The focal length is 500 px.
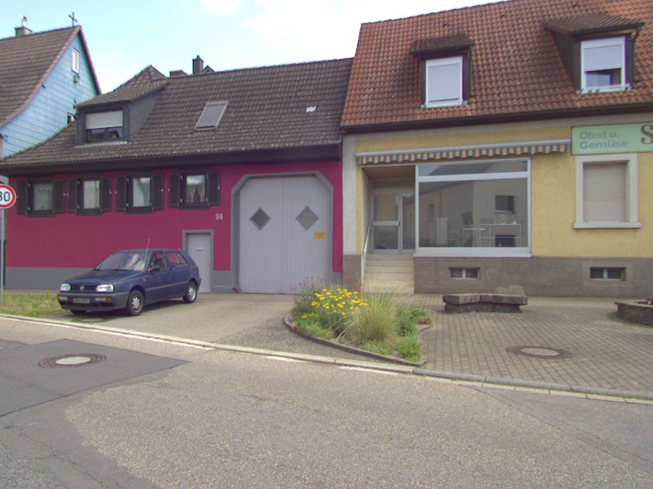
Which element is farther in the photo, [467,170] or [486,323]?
[467,170]

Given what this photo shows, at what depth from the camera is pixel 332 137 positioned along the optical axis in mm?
14772

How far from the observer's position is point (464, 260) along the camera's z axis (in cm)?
1418

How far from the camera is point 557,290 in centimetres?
1368

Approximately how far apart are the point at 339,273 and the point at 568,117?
7169 mm

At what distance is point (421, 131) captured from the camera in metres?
14.5

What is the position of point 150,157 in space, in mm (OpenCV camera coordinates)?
(-5622, -2694, 15312)

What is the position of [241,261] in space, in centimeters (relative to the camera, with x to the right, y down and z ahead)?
(-275, 53, 1578)

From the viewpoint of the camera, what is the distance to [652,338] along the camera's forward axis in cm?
794

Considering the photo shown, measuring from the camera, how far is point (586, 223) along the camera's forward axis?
1364 cm

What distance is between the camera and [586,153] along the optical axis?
13702 mm

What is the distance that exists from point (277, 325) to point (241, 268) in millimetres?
6852

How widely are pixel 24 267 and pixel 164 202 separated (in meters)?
6.23

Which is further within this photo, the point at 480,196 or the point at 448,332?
the point at 480,196

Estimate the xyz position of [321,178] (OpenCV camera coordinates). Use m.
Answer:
(-0.18, -1.93, 15.13)

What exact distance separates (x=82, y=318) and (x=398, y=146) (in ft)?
31.5

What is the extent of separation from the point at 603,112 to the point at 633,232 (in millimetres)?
3009

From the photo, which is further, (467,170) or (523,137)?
(467,170)

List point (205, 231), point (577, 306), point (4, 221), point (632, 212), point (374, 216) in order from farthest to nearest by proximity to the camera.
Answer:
point (4, 221), point (374, 216), point (205, 231), point (632, 212), point (577, 306)

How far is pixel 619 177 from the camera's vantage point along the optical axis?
44.9ft

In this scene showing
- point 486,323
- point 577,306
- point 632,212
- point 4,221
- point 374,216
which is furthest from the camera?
point 4,221

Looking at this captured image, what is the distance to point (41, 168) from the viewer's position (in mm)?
16364

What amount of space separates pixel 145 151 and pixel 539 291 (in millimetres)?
12413
